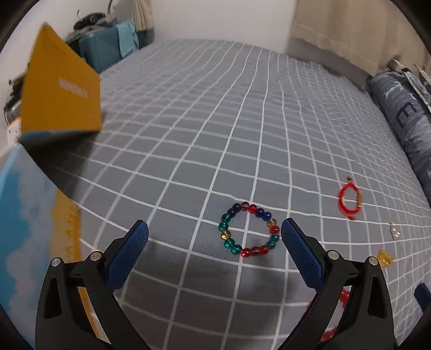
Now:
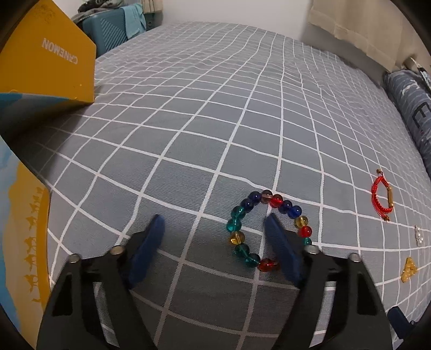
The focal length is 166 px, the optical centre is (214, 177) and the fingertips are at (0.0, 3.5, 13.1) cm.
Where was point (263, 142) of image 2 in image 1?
[243, 165]
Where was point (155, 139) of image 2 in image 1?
[163, 167]
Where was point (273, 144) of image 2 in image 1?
[251, 166]
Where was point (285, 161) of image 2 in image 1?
[260, 179]
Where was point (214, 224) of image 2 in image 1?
[210, 226]
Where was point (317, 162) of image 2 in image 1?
[287, 177]
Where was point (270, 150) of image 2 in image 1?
[249, 172]
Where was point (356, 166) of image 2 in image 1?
[325, 176]
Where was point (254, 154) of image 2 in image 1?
[236, 176]
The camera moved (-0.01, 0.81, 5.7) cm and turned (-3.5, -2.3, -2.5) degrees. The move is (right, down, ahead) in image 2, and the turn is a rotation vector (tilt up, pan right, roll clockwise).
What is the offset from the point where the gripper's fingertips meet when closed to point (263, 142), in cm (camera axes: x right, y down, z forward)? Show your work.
Same point in image 1: (243, 165)
Lens distortion: too large to triangulate
Depth ≈ 16.2 cm
Right of the camera ≈ 5.0 cm
Down from the camera ≈ -3.5 cm
Offset = (right, down, depth) - fingertips = (5.0, -3.5, 16.2) - (0.0, 3.5, 13.1) = (5.0, -7.0, 3.1) cm
Between the fingers? no
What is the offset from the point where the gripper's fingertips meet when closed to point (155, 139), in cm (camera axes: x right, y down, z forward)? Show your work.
Same point in image 1: (163, 167)
Lens distortion: small
Without the rotation = (163, 167) rotated by (3.5, 2.3, 2.5) degrees = (171, 155)
Shift in x = 171 - 155 = 16 px
Pixels from centre = 171 - 214 = -43 px
Depth = (focal length · move right - pixels from centre · move ahead) / shift = (166 · (-0.01) - (-43) · 5.7) / 16 = (-1.66 - (-245.1)) / 16 = 243.44 / 16 = 15.2 cm
Right of the camera ≈ -5.7 cm
Down from the camera ≈ -3.6 cm
Offset = (right, down, depth) - fingertips = (-5.7, -3.6, 15.2) - (0.0, 3.5, 13.1) = (-5.7, -7.1, 2.1) cm
Between the fingers? no
